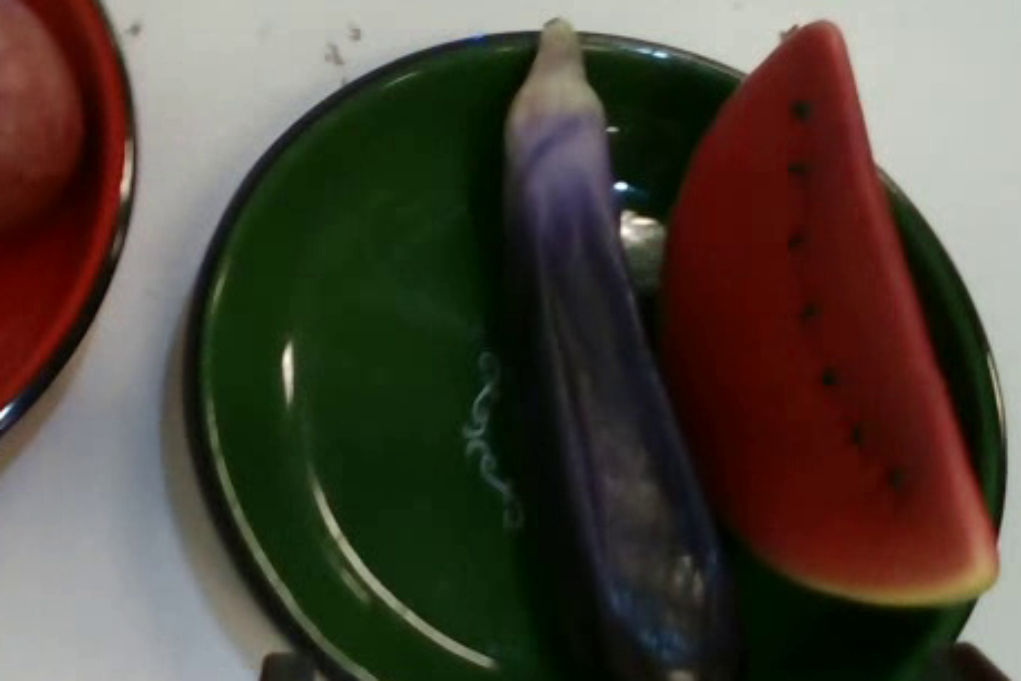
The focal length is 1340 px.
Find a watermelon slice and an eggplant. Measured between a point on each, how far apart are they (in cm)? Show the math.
Watermelon slice: at (817, 332), depth ≈ 34.4 cm
Eggplant: at (610, 415), depth ≈ 35.3 cm
Offset in the image plane ≈ 5.5 cm
Depth offset = 35.3 - 34.4 = 0.9 cm
Straight-line distance = √(offset in the image plane² + depth offset²) = √(5.5² + 0.9²) = 5.6 cm
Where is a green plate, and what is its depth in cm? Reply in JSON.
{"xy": [341, 459], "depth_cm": 38.1}
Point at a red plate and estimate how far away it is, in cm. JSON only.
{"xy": [74, 312], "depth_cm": 35.0}
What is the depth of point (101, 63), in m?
0.383
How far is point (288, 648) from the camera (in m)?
0.362
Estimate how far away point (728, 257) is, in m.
0.368
